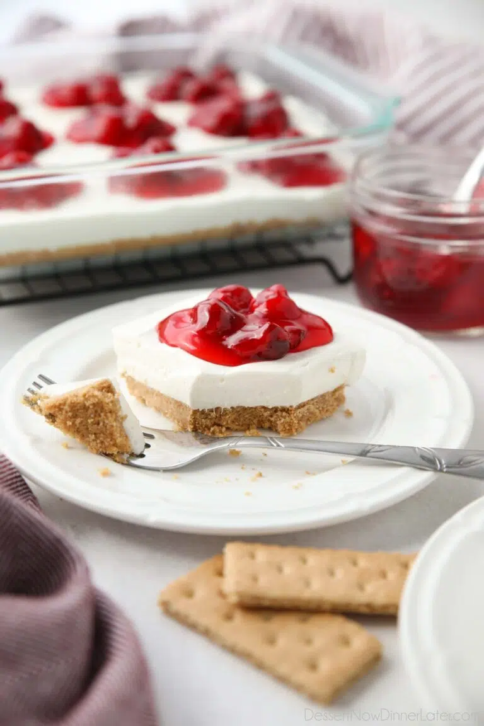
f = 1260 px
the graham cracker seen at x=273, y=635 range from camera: 341 millimeters
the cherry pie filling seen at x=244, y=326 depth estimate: 427 millimeters
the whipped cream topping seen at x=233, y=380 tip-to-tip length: 81 millimeters
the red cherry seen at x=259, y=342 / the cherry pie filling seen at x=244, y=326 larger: The cherry pie filling
